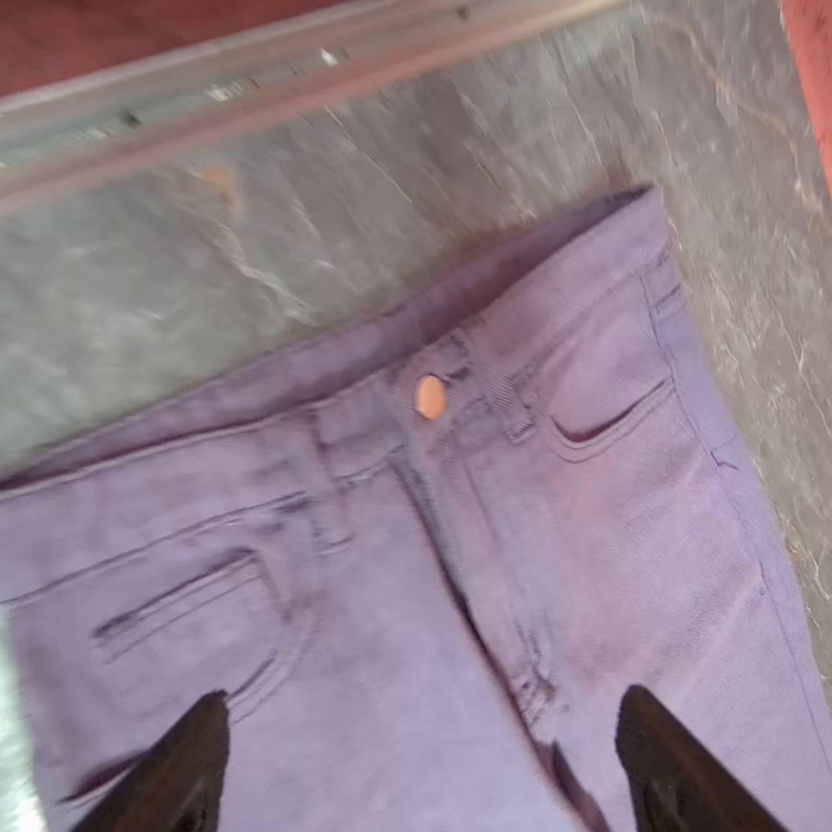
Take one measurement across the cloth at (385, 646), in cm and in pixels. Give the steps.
Real span ≈ 40.9 cm
Opposite edges: (34, 755), (776, 525)
Span in pixels = sqrt((776 - 34)^2 + (755 - 525)^2) = 777 px
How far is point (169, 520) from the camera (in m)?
0.18
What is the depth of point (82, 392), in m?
0.17
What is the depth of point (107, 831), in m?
0.06
